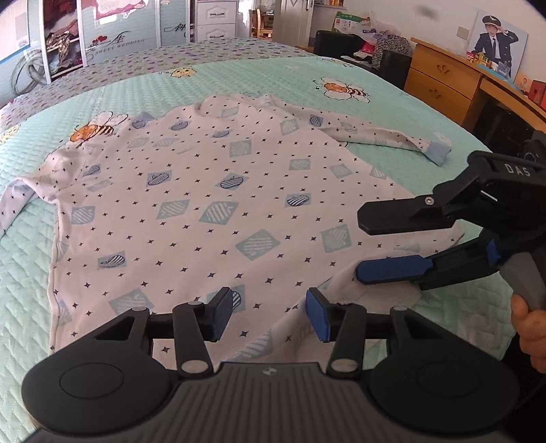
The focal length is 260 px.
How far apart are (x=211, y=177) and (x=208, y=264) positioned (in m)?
0.110

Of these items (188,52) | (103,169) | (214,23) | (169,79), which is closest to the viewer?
(103,169)

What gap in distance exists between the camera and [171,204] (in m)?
0.235

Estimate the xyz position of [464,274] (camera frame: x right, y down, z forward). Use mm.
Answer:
(144, 32, 143)

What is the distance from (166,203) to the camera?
23.5cm

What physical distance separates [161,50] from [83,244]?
1.277m

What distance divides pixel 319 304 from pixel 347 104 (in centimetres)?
49.9

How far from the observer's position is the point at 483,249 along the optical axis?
13.0 cm

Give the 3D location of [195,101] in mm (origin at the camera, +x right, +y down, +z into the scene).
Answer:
(-144, -255, 438)

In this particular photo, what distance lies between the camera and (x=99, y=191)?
0.781ft

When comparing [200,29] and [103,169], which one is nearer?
[103,169]

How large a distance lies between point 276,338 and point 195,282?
7.5cm

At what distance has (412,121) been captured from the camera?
0.459 metres

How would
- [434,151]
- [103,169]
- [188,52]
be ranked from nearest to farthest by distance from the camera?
[103,169] → [434,151] → [188,52]

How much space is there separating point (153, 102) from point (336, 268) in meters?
0.484

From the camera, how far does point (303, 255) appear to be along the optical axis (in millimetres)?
203

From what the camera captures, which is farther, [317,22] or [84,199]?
[317,22]

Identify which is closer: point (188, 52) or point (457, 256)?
point (457, 256)

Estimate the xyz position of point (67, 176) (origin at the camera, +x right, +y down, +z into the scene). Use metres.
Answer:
(-0.263, -0.072, 0.250)

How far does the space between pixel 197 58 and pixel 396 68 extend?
1043 mm

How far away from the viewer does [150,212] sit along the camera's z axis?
0.744ft

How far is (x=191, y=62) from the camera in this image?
0.734 metres

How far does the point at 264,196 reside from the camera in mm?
246
